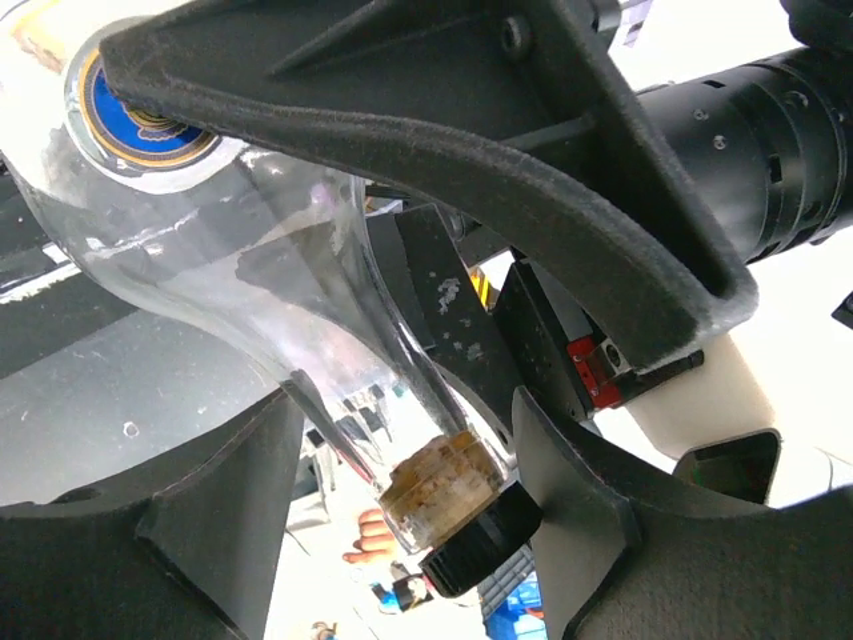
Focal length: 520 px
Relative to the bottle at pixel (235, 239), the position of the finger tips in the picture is lower.
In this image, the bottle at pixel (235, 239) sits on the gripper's left.
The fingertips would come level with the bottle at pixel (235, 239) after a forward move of 0.010 m.
